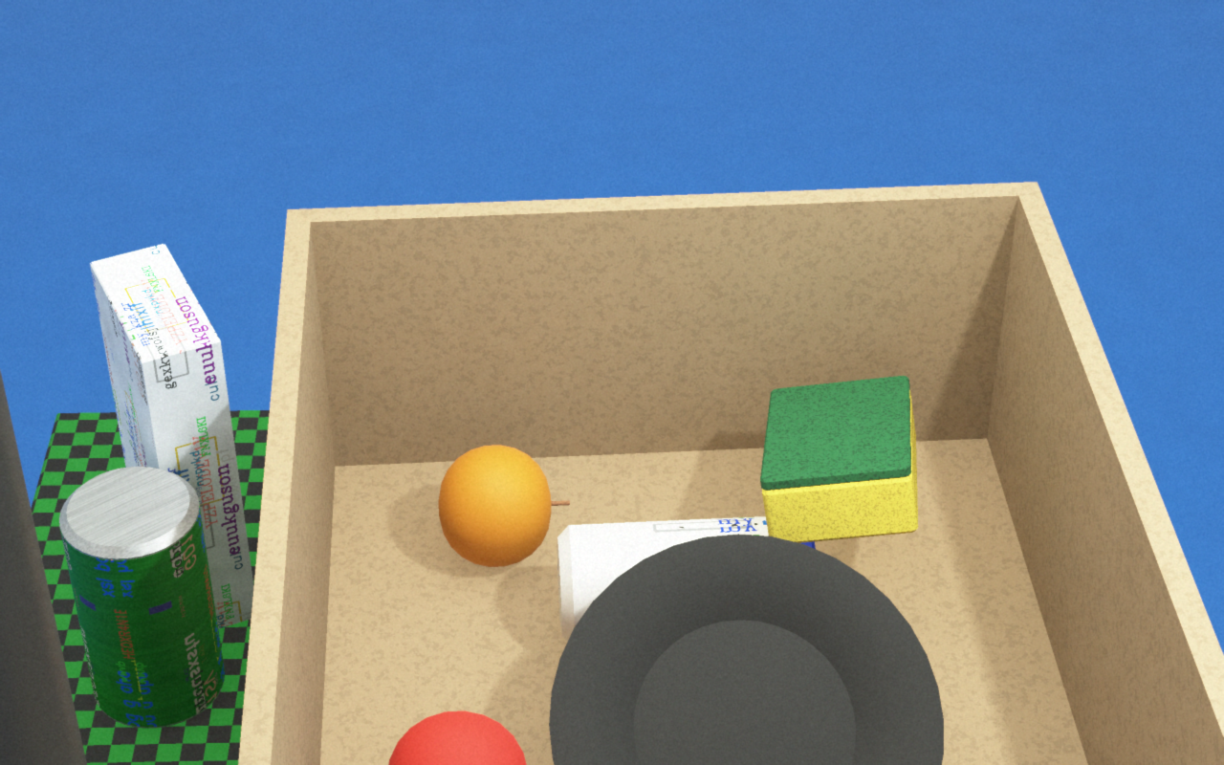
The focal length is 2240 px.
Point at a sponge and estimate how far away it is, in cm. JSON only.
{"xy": [841, 461], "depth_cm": 111.5}
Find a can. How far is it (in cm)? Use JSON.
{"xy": [143, 596], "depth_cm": 106.2}
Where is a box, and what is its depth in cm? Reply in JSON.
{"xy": [176, 404], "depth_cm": 108.1}
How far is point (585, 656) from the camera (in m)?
1.066
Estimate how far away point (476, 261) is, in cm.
119.6
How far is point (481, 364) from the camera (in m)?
1.239
